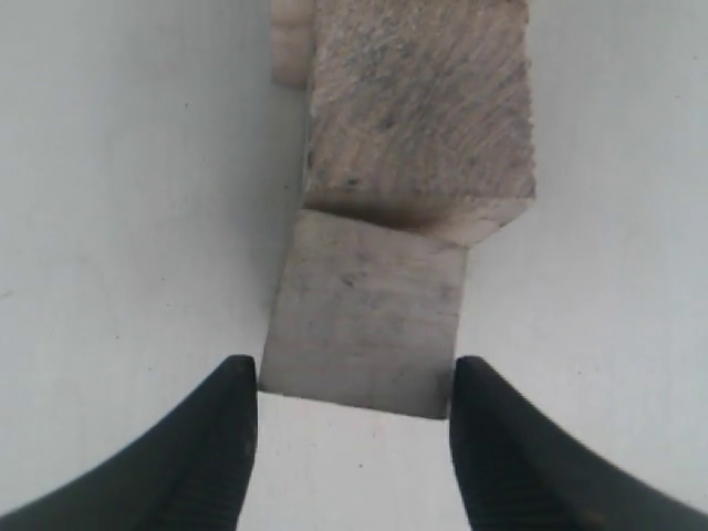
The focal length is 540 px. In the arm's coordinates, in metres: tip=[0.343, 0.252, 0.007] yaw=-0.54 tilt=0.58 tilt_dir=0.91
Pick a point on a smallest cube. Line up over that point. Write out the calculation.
Smallest cube: pixel (365, 333)
Spot straight below the gripper: (349, 388)
Error right in the image ~ 0.001 m
Error up in the image ~ 0.011 m
Image right, in the arm's axes = (cos(yaw), sin(yaw)) = (cos(-0.54), sin(-0.54)) = (0.858, -0.514)
Image up, in the arm's axes = (-sin(yaw), cos(yaw)) = (0.514, 0.858)
Move = error right * image right + error up * image up = 0.001 * (0.858, -0.514) + 0.011 * (0.514, 0.858) = (0.007, 0.009) m
Target = tip + move = (0.343, 0.252) + (0.007, 0.009) = (0.350, 0.261) m
Distance to move = sqrt(0.007**2 + 0.009**2) = 0.011 m
Lined up before the move (within 0.02 m)? 0.011 < 0.02, so yes
